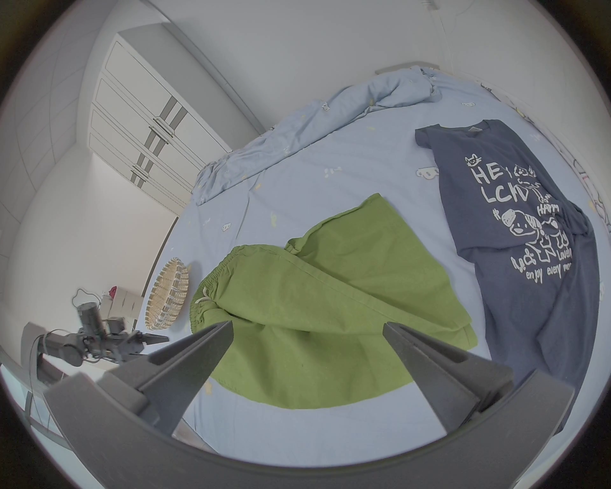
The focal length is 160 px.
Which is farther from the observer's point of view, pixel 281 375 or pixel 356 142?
pixel 356 142

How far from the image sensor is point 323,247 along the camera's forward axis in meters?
0.283

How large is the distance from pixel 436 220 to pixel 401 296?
0.462 ft

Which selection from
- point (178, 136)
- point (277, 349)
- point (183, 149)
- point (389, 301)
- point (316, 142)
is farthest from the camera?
point (183, 149)

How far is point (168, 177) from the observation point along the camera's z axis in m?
1.366

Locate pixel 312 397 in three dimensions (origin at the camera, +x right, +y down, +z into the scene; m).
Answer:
(0.008, 0.201, 0.170)

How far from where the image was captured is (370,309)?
0.186 metres

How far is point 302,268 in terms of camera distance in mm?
264

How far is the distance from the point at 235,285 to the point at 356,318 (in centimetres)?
25.6

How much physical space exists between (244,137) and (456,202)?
157.3 centimetres

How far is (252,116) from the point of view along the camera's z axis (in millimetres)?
1292

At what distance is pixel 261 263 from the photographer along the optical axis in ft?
1.090

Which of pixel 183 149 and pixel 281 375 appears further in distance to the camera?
pixel 183 149

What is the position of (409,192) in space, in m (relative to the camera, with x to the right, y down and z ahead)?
(0.192, -0.097, 0.269)

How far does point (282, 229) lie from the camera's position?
38.8 centimetres

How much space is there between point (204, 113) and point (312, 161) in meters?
1.119

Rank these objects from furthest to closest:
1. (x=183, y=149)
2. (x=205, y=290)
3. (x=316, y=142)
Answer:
1. (x=183, y=149)
2. (x=316, y=142)
3. (x=205, y=290)

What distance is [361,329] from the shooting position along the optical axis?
0.181 m

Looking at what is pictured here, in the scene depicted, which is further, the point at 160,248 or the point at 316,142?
the point at 160,248

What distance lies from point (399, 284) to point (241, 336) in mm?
263

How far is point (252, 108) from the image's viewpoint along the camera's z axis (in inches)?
48.23

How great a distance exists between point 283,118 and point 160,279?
1.588m

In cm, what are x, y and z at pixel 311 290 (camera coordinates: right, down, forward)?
(0.8, 6.8, 24.4)
